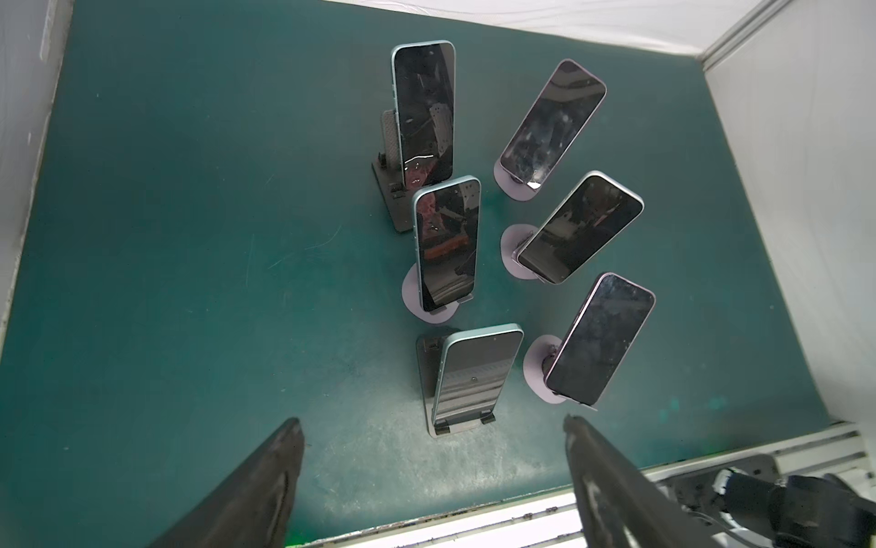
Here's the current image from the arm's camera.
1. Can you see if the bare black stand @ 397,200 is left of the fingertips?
yes
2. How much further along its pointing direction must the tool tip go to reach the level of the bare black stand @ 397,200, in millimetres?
372 millimetres
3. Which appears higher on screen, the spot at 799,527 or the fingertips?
the fingertips
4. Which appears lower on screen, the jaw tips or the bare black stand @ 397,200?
the jaw tips
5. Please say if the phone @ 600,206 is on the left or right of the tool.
right
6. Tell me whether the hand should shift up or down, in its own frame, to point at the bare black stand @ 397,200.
down
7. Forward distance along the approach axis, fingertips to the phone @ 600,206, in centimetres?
26.5 centimetres
